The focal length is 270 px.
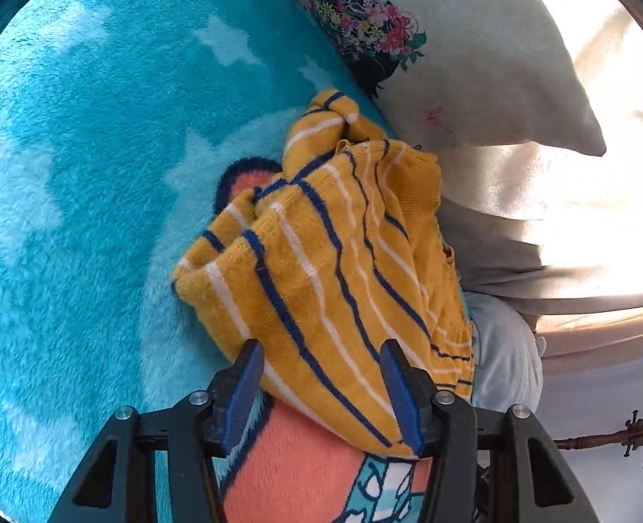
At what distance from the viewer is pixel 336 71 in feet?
0.797

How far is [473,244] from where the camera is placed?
1.524 ft

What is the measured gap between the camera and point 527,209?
0.327 metres

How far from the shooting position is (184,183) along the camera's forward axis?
127 mm

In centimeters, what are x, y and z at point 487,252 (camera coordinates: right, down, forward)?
(33.0, -2.2, 46.0)

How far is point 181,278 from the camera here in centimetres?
10.8

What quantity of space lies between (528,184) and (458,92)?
0.673 feet

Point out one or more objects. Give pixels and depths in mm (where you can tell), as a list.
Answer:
- turquoise blanket (70, 164)
- yellow garment (324, 265)
- flowered pillow (477, 68): 167 mm

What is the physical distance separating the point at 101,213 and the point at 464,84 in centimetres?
29.8

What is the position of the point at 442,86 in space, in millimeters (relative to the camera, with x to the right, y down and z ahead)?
(121, -178, 208)

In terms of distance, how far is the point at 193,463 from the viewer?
46mm

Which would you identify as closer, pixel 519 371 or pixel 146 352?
pixel 146 352

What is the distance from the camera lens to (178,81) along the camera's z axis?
122 millimetres

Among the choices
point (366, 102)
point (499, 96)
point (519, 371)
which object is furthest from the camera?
point (519, 371)

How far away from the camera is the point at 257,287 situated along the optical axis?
0.118 m

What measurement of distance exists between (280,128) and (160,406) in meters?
0.194

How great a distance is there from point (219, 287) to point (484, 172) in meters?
0.357

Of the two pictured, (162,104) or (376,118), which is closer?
(162,104)
